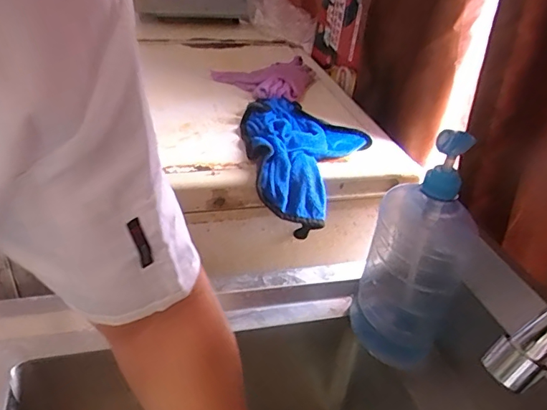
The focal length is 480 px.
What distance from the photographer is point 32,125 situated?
0.201 metres

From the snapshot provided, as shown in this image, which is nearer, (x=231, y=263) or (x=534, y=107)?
(x=534, y=107)

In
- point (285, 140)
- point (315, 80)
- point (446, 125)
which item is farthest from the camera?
point (315, 80)

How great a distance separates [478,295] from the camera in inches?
20.89

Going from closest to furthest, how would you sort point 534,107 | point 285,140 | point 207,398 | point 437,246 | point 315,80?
1. point 207,398
2. point 437,246
3. point 534,107
4. point 285,140
5. point 315,80

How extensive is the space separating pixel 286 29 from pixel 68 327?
33.41 inches

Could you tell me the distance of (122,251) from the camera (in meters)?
0.305

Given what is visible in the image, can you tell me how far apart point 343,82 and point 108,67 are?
79.7cm

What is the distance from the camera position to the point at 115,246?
29.9 centimetres

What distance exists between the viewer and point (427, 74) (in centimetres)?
73.5

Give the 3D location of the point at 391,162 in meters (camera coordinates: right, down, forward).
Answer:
(0.188, -0.068, 0.768)

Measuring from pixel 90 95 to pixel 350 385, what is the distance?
0.599 meters

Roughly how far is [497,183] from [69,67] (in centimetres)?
60.4

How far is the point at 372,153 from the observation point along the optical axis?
2.628ft

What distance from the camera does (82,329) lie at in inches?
21.87

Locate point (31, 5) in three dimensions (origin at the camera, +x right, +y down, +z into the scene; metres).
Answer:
(-0.096, -0.079, 0.187)

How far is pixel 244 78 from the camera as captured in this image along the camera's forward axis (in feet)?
2.878

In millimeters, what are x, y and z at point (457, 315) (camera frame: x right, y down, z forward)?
(208, 125, 548)

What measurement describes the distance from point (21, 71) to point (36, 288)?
51.5 centimetres

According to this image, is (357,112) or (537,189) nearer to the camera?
(537,189)

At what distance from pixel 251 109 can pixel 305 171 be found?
176 millimetres

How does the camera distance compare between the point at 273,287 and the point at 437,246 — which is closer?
the point at 437,246

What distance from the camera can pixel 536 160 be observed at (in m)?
0.597
